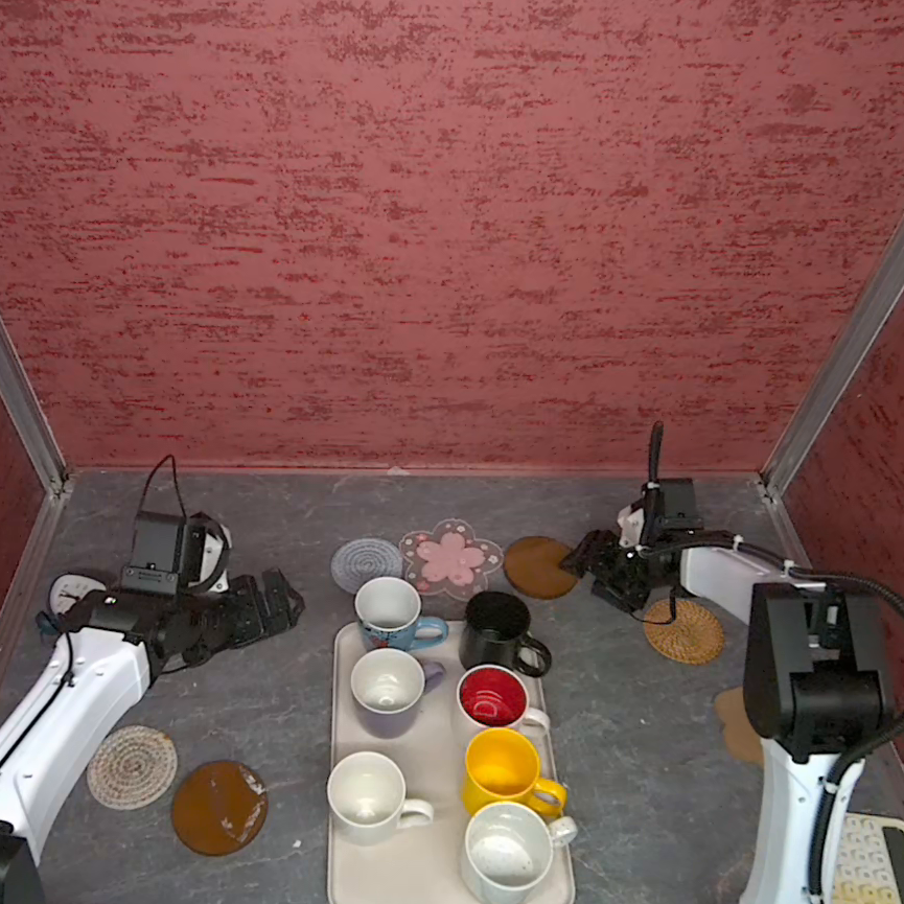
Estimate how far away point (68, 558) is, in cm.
113.2
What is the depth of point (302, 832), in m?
0.876
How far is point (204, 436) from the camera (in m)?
1.222
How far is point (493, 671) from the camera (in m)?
0.911
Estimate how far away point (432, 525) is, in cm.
117.1
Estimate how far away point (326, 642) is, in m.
1.031
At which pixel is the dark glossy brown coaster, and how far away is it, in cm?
(219, 808), 88.8 cm
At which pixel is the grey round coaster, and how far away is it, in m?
(355, 562), 1.119 m
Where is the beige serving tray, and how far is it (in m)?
(454, 808), 0.896 m
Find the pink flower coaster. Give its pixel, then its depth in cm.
(454, 560), 112.7 cm
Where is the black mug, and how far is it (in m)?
(494, 621), 0.954 m
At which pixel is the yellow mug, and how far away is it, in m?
(501, 766), 0.895 m
